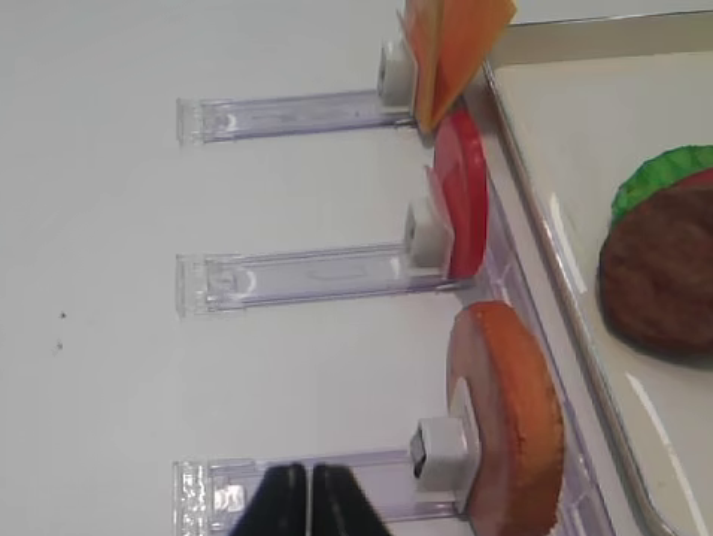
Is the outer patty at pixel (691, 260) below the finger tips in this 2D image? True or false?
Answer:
False.
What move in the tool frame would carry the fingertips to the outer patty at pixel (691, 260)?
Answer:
Right: 17.2 cm; down: 2.2 cm; forward: 20.8 cm.
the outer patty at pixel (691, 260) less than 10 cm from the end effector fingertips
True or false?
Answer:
False.
